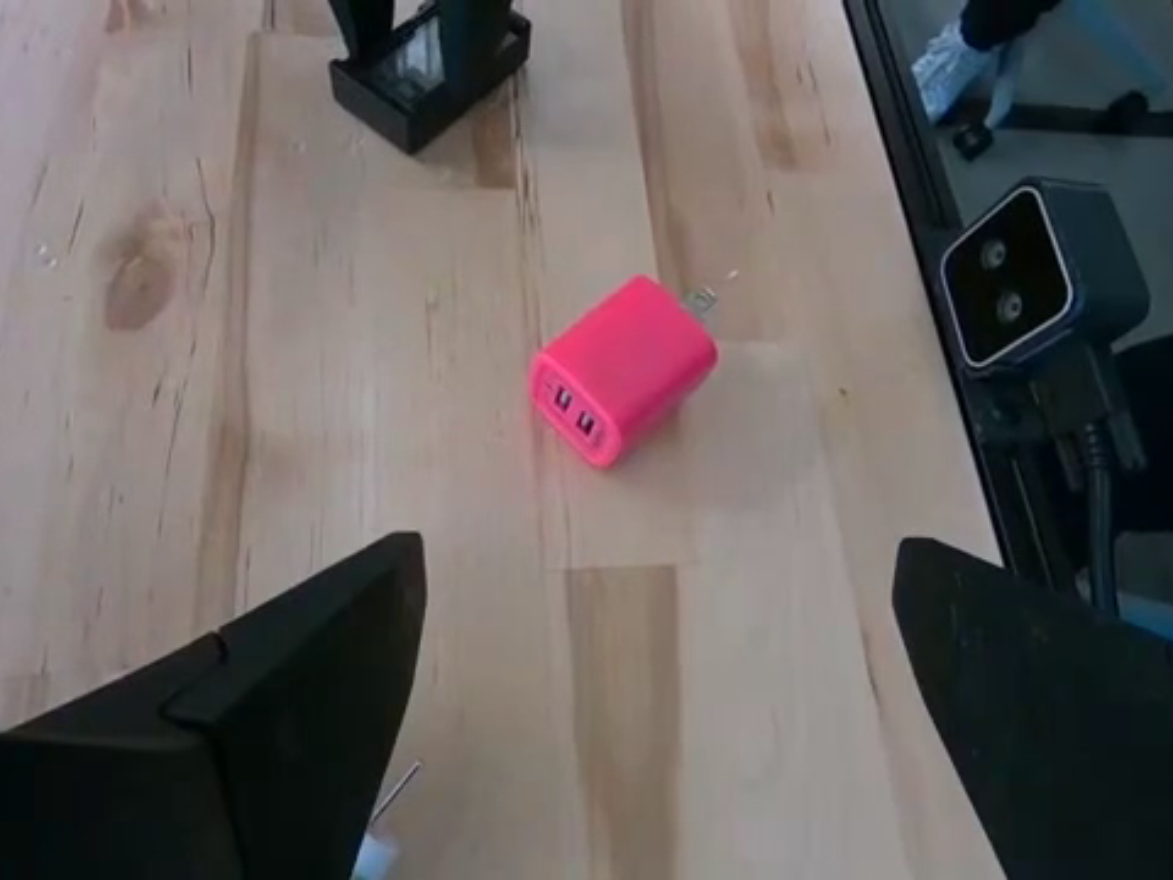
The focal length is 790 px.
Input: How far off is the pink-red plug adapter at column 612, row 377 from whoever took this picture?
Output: 20.3 centimeters
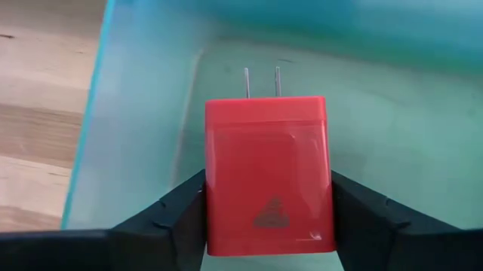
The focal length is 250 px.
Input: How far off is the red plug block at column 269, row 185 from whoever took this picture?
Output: 8.2 centimeters
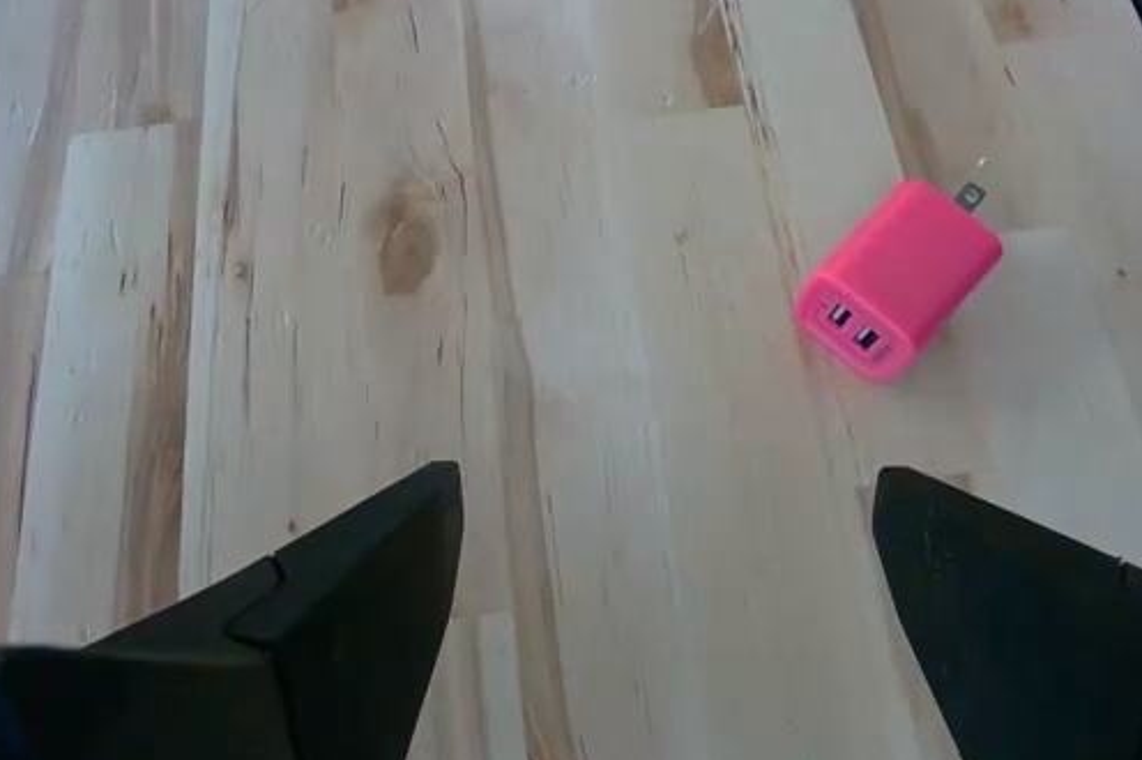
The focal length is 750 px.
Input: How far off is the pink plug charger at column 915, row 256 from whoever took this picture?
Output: 18.6 centimeters
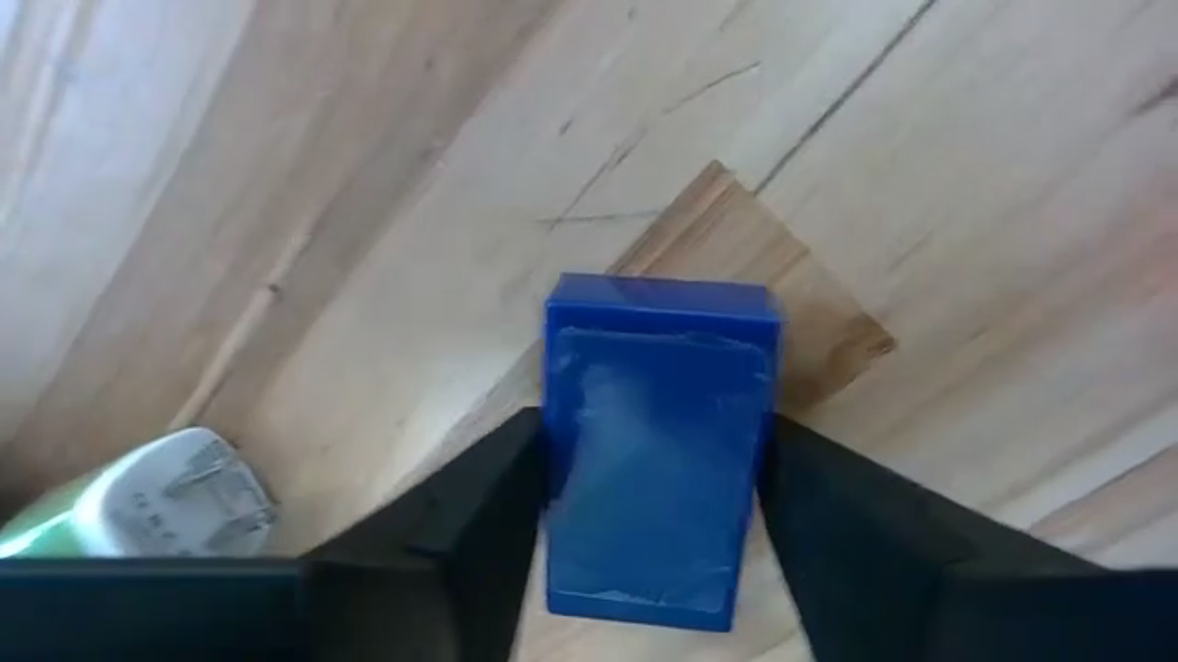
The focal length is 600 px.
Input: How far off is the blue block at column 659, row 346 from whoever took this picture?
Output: 8.3 centimeters
